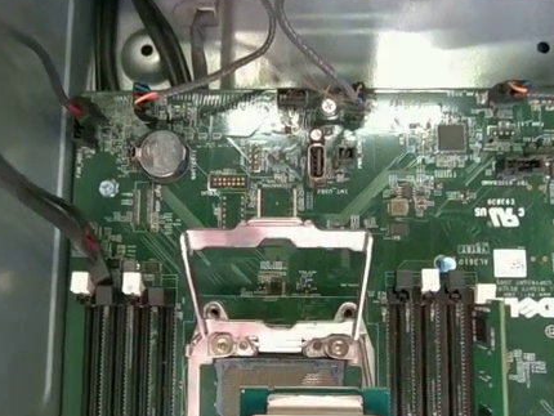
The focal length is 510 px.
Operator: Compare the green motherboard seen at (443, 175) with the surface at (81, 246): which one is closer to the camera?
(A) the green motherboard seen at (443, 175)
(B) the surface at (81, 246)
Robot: B
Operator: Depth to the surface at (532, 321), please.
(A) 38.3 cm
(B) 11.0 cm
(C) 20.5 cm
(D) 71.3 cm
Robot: C
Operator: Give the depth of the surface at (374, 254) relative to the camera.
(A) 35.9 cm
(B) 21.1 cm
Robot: B
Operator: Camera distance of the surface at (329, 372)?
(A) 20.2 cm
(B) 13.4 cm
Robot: A
